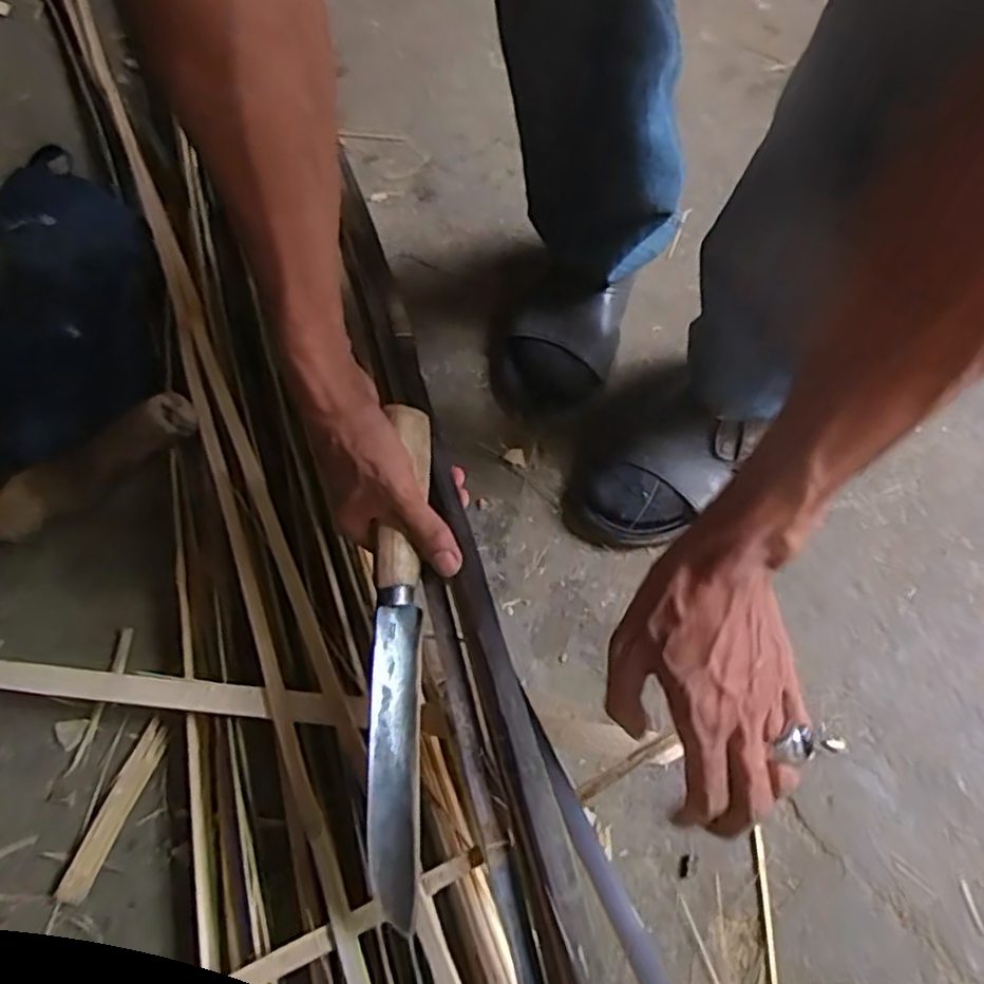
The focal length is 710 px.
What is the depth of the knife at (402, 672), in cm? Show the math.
Edges: (402, 403), (388, 924)
Real size across the view ≈ 31.3 cm
Size in the image = √((402 - 388)² + (924 - 403)²) = 521 px
Depth = focal length · real size / size in the image = 710 · 31.3 / 521 = 42.7 cm
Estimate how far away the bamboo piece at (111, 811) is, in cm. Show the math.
Edges: (161, 722), (61, 905)
Real size across the view ≈ 15.0 cm
Size in the image = √((161 - 61)² + (905 - 722)²) = 209 px
Depth = focal length · real size / size in the image = 710 · 15.0 / 209 = 51.0 cm
